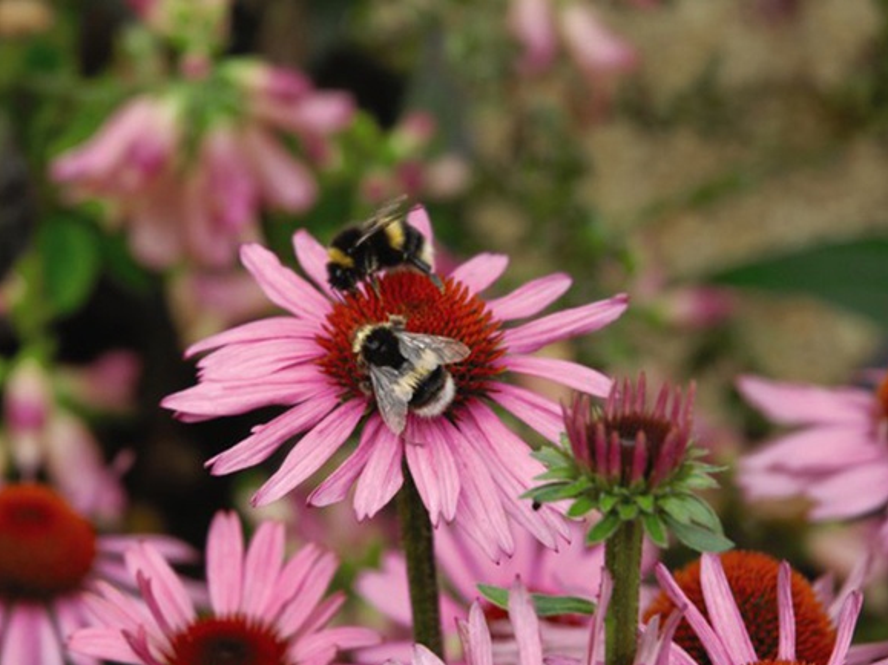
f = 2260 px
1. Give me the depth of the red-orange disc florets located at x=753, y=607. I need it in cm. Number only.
42.7
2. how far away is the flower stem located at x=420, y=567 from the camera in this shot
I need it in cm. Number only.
41.1
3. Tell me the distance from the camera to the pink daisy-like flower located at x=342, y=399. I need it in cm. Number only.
41.6
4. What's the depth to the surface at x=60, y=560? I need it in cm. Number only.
52.8
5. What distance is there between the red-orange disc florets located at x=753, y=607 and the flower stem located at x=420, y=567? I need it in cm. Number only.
6.5
